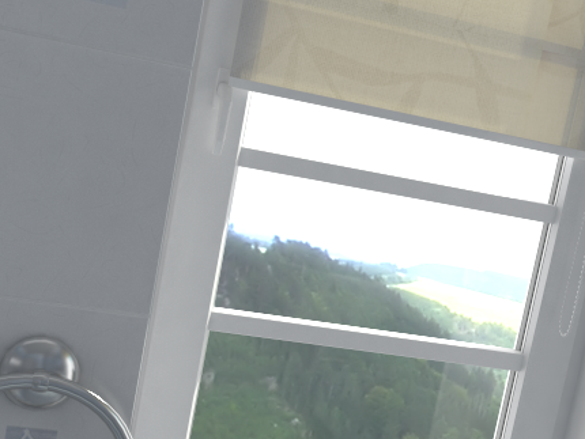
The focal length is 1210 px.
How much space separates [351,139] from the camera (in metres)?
1.88

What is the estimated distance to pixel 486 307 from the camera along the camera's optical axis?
197cm

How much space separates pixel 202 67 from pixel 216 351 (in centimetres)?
43

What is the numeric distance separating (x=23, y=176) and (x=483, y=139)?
70cm

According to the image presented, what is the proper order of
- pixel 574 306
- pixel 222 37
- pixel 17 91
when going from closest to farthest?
1. pixel 17 91
2. pixel 222 37
3. pixel 574 306

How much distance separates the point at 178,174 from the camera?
5.99 feet

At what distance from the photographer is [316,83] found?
71.6 inches

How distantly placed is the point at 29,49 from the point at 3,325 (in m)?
0.35

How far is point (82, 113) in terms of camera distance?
159 centimetres

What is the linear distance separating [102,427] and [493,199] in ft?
2.34

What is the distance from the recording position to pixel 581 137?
6.30 feet

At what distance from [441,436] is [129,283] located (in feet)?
2.10

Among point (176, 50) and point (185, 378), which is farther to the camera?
point (185, 378)

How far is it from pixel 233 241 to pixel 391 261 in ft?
0.83

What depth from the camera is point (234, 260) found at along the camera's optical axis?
1.87 m

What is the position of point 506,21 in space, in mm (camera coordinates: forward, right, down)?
(1864, 330, -307)

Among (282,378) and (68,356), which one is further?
(282,378)

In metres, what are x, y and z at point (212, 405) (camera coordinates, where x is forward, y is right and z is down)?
(1.89, -0.12, 0.29)

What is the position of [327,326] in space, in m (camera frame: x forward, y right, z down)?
(1.91, 0.05, 0.17)

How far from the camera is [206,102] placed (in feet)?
5.93

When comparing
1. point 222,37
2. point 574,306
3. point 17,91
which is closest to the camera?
point 17,91

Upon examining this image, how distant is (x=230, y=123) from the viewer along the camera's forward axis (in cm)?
182

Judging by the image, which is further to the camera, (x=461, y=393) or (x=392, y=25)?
(x=461, y=393)
